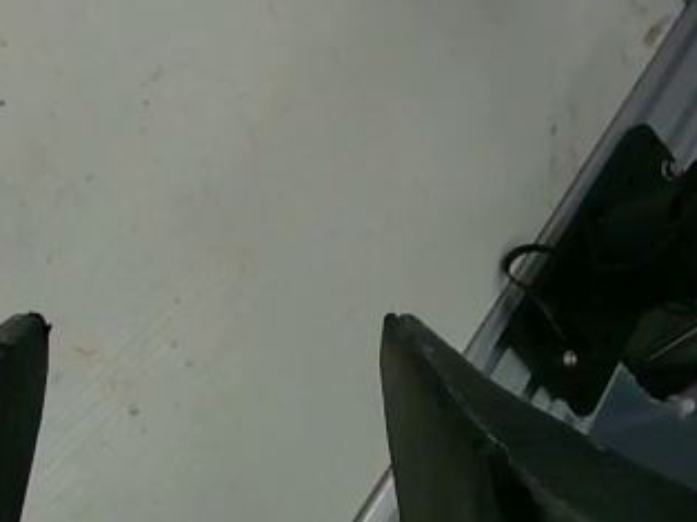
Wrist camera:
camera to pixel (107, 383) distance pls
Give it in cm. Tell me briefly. Pixel (107, 383) is at a depth of 36.0 cm.
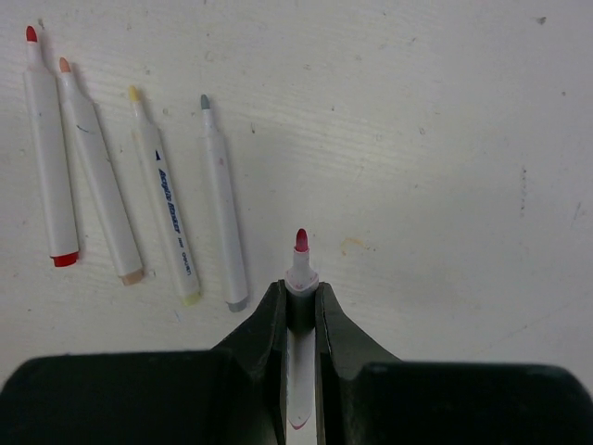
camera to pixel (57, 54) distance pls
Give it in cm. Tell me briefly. Pixel (57, 54) is at a depth of 16.8 cm.
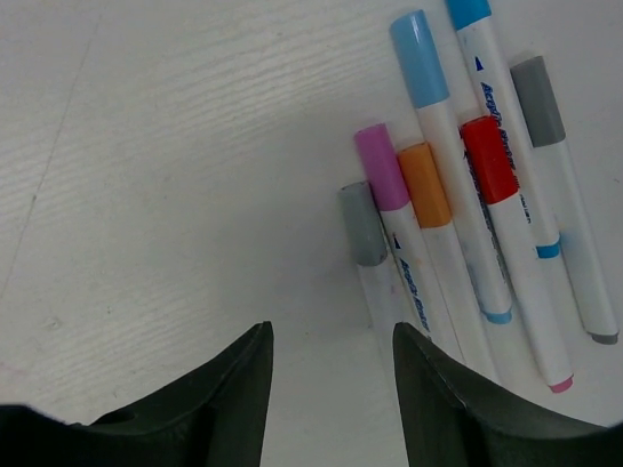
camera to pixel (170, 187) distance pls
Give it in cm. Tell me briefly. Pixel (170, 187) is at a depth of 17.0 cm.
